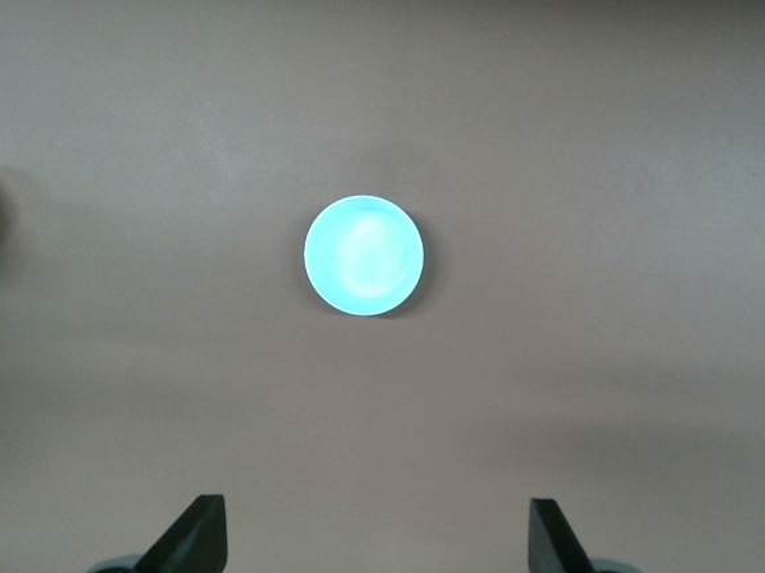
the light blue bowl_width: 5 inches
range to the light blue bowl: 22 inches
